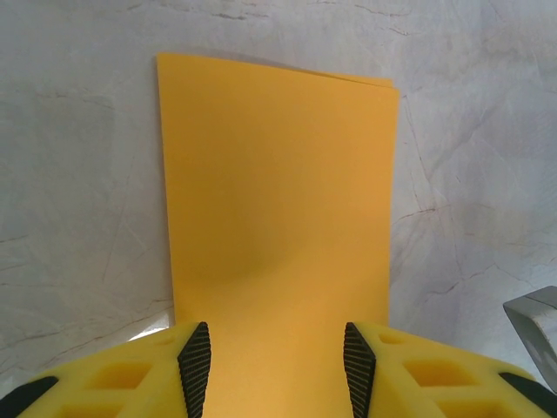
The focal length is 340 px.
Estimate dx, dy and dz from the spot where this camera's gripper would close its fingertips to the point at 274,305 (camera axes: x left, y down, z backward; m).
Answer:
(0.000, -0.001, -0.030)

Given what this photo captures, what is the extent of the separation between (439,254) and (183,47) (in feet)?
0.506

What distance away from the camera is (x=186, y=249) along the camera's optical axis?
0.102m

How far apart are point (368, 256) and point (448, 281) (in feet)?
0.236

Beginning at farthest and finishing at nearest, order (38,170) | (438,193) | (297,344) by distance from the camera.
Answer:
(438,193), (297,344), (38,170)

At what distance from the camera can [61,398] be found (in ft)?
0.186

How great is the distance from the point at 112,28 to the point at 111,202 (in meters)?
0.043

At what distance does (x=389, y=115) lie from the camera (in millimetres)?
137

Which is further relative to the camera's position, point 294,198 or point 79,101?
point 294,198

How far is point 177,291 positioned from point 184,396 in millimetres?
37

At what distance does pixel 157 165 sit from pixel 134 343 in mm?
46

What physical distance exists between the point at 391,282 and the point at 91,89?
5.52 inches

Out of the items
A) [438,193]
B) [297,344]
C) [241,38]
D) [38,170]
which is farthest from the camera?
[438,193]

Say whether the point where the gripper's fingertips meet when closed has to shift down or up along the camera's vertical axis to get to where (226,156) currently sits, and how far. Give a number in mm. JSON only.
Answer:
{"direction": "up", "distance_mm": 51}

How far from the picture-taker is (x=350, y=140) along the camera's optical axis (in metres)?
0.128

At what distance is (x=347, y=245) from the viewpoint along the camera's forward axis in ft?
0.451

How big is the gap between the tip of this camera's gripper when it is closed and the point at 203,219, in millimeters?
40

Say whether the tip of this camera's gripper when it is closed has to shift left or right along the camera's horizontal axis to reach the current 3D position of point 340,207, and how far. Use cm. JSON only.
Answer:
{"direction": "right", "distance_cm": 2.5}

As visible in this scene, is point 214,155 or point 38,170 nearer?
point 38,170

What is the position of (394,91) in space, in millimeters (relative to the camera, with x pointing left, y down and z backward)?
(-49, -48, -137)

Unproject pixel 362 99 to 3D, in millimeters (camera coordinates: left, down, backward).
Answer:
(-33, -42, -128)

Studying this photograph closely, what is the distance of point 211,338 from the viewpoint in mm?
112

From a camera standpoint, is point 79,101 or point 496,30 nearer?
point 79,101

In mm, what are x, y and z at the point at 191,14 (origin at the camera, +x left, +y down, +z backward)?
(22, -52, -91)

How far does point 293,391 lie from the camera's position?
136 mm

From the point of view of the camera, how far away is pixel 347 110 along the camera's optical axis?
0.410ft

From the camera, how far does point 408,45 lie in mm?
137
